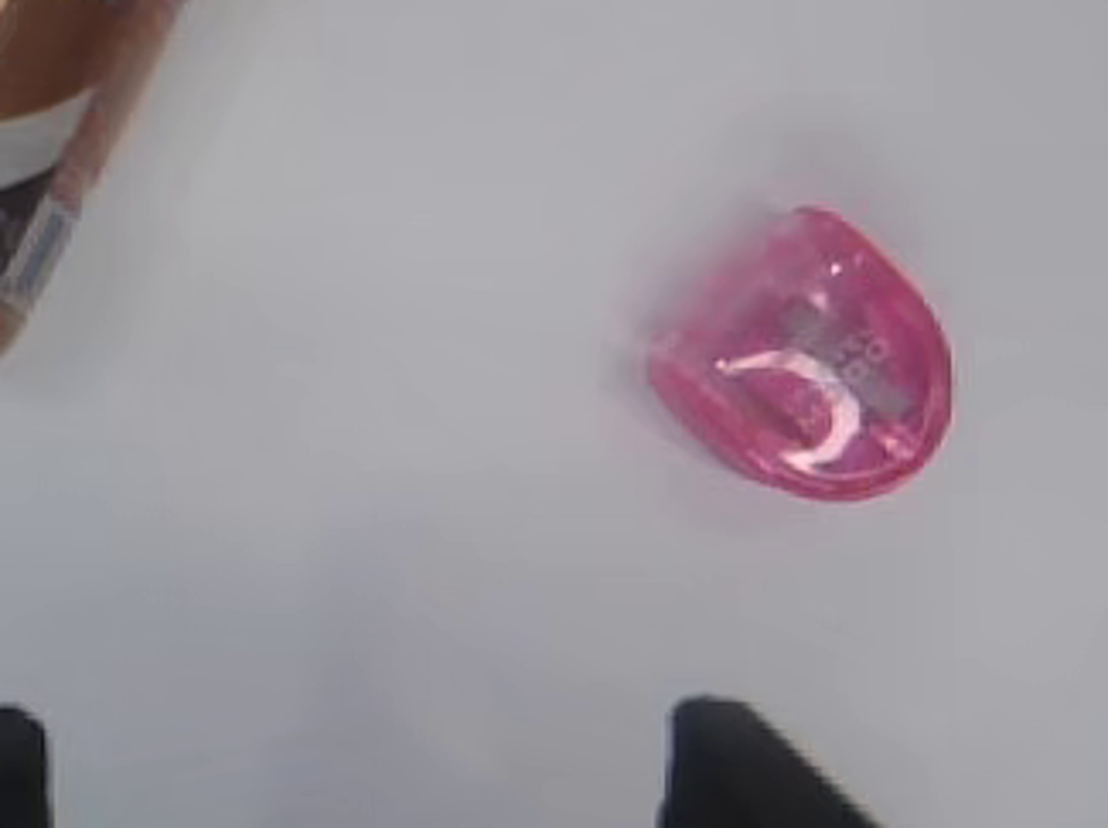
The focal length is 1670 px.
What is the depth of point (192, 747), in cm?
25.7
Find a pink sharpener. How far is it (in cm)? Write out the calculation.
Location: (806, 362)
Endpoints: (715, 272), (916, 472)
Apparent size = sqrt((916 - 715)^2 + (472 - 272)^2) = 284 px
Real size: about 4.1 cm
Distance from the camera = focal length * real size / apparent size = 1670 * 4.1 / 284 = 24.1 cm
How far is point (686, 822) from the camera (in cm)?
11.0
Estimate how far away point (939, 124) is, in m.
0.262
